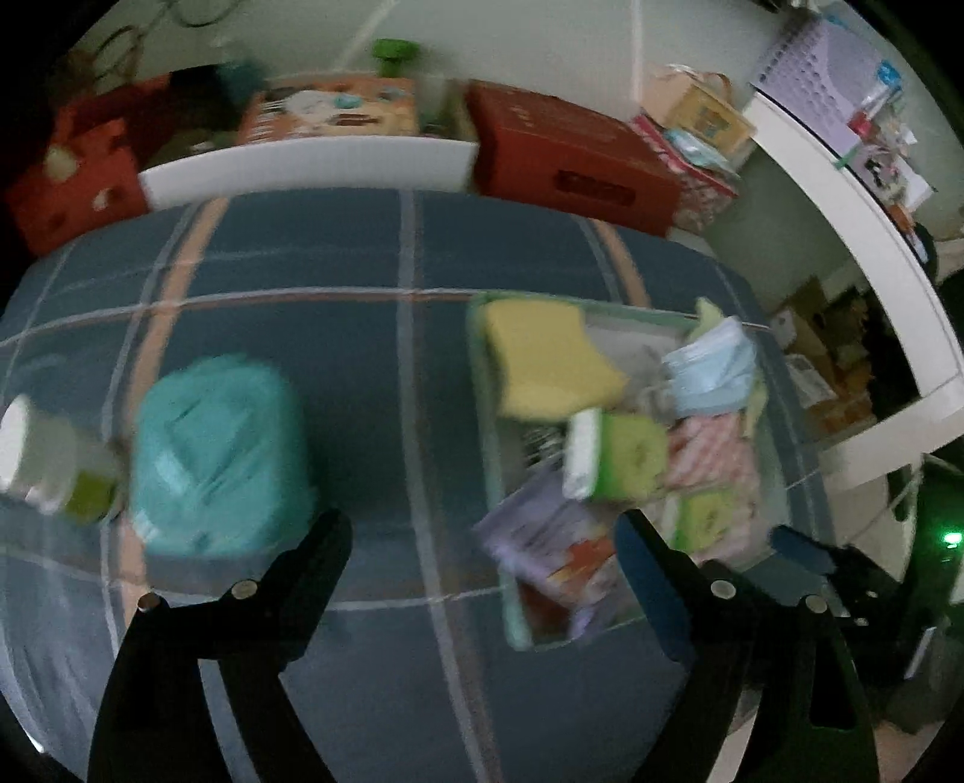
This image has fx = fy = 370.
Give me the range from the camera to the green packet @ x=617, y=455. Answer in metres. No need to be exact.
The green packet @ x=617, y=455 sits 0.18 m from the camera.
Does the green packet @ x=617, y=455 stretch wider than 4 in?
No.
